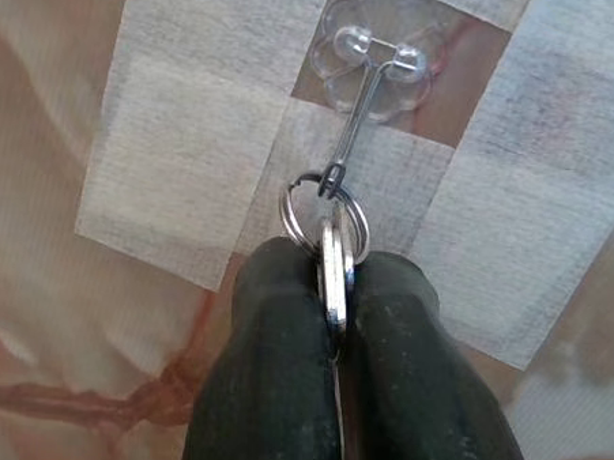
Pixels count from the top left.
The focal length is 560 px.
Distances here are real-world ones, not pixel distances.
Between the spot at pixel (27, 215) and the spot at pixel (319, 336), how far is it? 2.8 in.
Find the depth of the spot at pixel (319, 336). 3.0 in.
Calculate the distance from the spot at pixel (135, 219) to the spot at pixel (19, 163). 1.0 in.
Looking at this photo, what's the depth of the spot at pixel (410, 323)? 3.1 in.
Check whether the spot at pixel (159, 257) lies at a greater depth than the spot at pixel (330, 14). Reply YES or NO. YES.
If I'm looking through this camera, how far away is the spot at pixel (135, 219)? 4.3 in.
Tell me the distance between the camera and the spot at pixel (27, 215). 4.4 in.
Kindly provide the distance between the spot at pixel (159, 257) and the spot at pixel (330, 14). 2.3 in.
